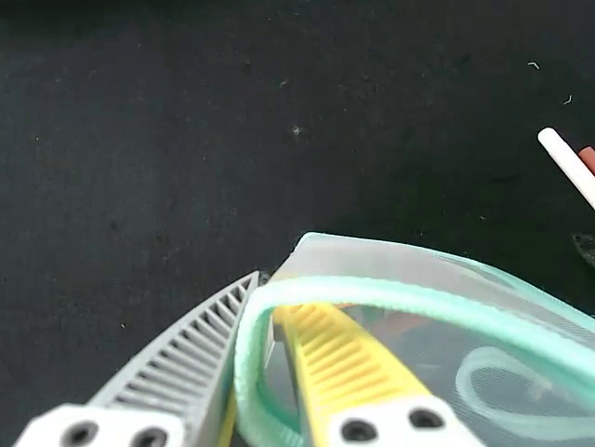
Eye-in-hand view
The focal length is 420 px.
- Is the spot at (581, 210) set back farther from the camera than the spot at (340, 365)? Answer in JSON.
- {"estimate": true}
- How far off is the spot at (496, 175) from the spot at (265, 14) (meters)? Round it. Answer in JSON.
- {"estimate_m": 0.18}
- So is the spot at (442, 231) further from the camera than 0.1m, would you say? Answer in JSON.
- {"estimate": true}
- Estimate the distance between the camera and the spot at (496, 175). Measure in meters. Round it. Answer in JSON.
- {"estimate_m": 0.26}
- What distance is the spot at (471, 60) from the camera at (meters)? Round it. Answer in JSON.
- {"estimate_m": 0.27}
- The spot at (265, 14) — depth (meters)? Round it. Answer in JSON.
- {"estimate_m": 0.28}
